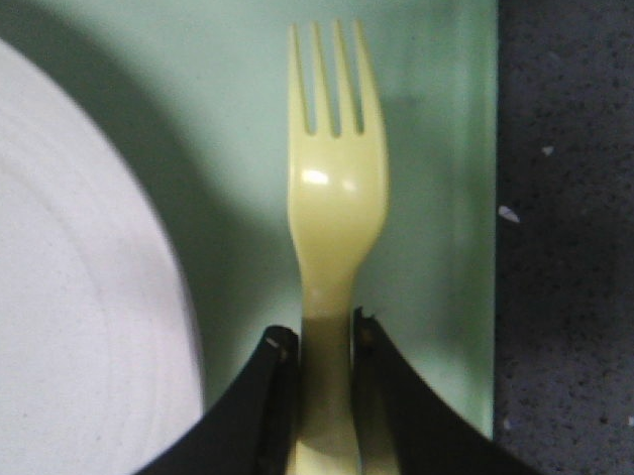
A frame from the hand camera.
Is it the case that the small yellow plastic fork at 337,198 is closer to the camera than the light-green rectangular tray at 440,198? Reply YES or NO.
YES

Is it the case that the spot at pixel 200,310 is closer to the camera than the spot at pixel 208,413? Reply YES or NO.
NO

Is it the case that the spot at pixel 19,64 is closer to the camera than the spot at pixel 241,271? Reply YES or NO.
YES

How far away does the spot at pixel 523,207 sit from the point where this was shot in inches? Reply in plain English.
The photo places the spot at pixel 523,207 at a depth of 5.9 inches.

Need depth of the spot at pixel 60,278 from the camera. I need it in inches. Reply in plain English.
The camera's distance to the spot at pixel 60,278 comes out to 6.2 inches.

What's the distance to the spot at pixel 272,208 from the camera position in inches? Reply in plain English.
The depth at the spot at pixel 272,208 is 6.0 inches.

